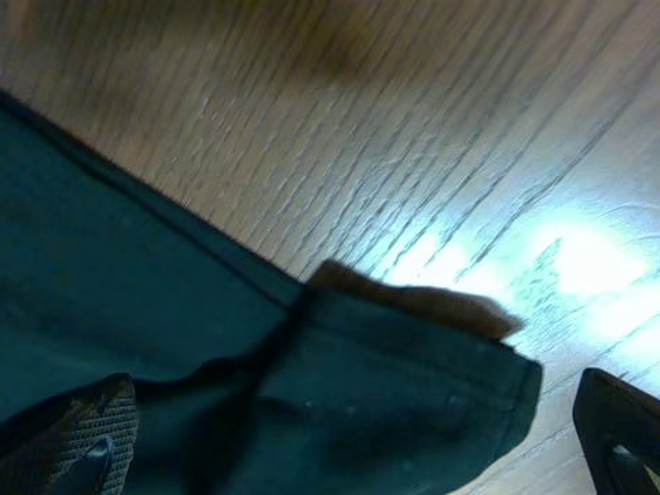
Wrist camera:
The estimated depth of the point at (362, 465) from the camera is 164 mm.
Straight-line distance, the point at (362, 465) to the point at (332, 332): 51 mm.
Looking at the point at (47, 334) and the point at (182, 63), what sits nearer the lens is the point at (182, 63).
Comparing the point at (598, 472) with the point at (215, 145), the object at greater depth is the point at (215, 145).
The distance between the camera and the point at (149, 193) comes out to 158 mm.
